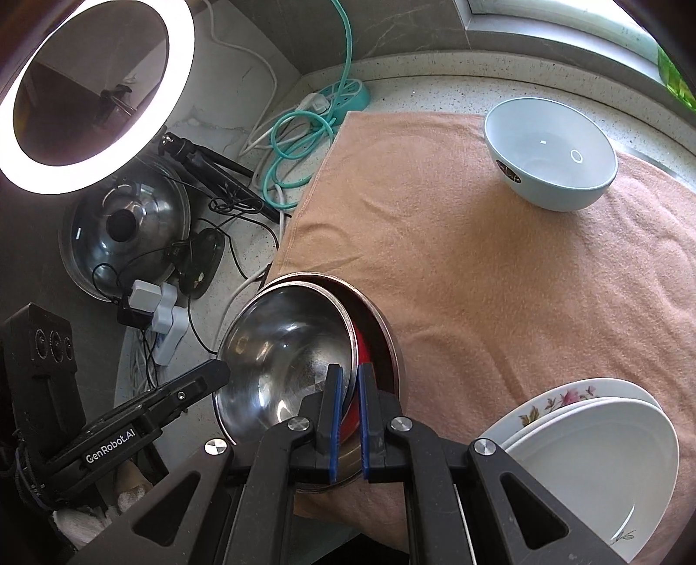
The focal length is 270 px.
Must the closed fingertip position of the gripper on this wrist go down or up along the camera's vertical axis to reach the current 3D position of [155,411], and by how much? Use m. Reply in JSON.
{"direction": "down", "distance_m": 0.021}

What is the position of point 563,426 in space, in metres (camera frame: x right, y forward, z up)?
(0.112, 0.095, -0.065)

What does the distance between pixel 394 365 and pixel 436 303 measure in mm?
84

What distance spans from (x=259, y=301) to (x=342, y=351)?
6.6 centimetres

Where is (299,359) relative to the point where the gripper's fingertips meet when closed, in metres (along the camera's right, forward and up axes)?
(-0.036, 0.054, -0.004)

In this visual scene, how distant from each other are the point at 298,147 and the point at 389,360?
35.4 centimetres

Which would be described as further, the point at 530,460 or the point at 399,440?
the point at 530,460

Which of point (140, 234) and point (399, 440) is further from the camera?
point (140, 234)

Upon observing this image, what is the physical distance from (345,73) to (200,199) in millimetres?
375

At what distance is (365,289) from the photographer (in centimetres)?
22.9

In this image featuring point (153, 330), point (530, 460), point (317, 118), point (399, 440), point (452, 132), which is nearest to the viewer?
point (399, 440)

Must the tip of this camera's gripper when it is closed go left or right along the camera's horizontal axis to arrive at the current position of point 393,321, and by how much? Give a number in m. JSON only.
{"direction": "right", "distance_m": 0.033}

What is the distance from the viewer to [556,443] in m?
0.12

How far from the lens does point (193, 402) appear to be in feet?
0.45

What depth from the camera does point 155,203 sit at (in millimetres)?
416

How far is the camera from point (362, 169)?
0.26 metres

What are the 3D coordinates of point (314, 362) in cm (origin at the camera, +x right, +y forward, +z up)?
(-2.4, 17.7, -4.1)

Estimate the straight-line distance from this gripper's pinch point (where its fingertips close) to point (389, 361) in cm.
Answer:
2.0

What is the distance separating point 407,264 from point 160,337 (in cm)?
44.5

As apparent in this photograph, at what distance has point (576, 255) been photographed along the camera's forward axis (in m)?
0.15

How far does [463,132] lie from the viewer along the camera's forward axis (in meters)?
0.22

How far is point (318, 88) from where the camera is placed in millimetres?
435

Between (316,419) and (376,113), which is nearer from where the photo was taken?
(316,419)

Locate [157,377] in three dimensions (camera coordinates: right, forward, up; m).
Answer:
(-0.393, 0.432, -0.155)

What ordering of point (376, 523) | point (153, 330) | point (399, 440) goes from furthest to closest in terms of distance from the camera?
point (153, 330) > point (376, 523) > point (399, 440)

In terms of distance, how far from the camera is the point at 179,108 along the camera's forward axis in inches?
10.82

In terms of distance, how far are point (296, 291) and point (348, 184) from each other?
6.39 inches
